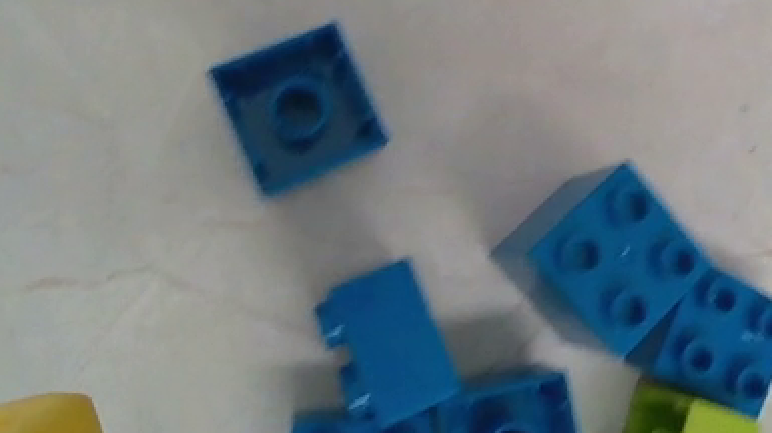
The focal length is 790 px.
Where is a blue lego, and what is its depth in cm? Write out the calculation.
Position in the image: (297, 105)
Endpoints: (272, 46), (326, 171)
Apparent size = √((326 - 272)² + (171 - 46)²) = 136 px
Actual size ≈ 3.1 cm
Depth = focal length · actual size / apparent size = 790 · 3.1 / 136 = 18.0 cm
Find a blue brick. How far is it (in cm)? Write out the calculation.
Position in the image: (402, 373)
Endpoints: (357, 277), (411, 413)
Apparent size = √((411 - 357)² + (413 - 277)²) = 146 px
Actual size ≈ 3.1 cm
Depth = focal length · actual size / apparent size = 790 · 3.1 / 146 = 16.8 cm
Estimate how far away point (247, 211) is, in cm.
19.5
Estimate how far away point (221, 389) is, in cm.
18.7
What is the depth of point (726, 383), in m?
0.196
